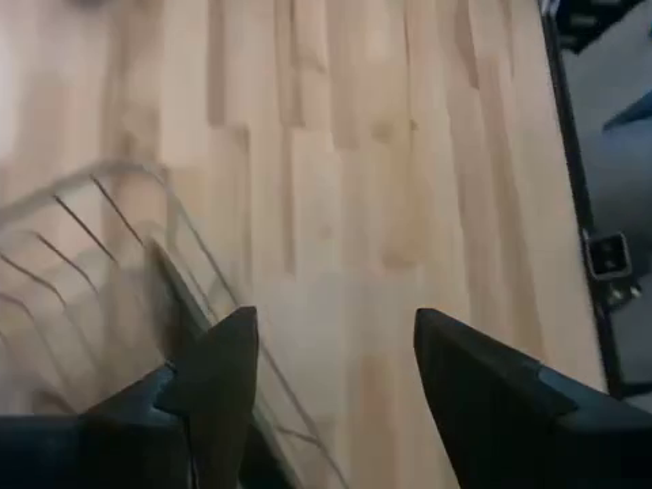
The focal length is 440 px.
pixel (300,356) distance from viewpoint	0.405m
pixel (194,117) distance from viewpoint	0.435m
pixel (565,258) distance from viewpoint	0.490m
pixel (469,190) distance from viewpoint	0.483m
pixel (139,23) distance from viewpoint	0.445m
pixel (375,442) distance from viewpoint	0.402m
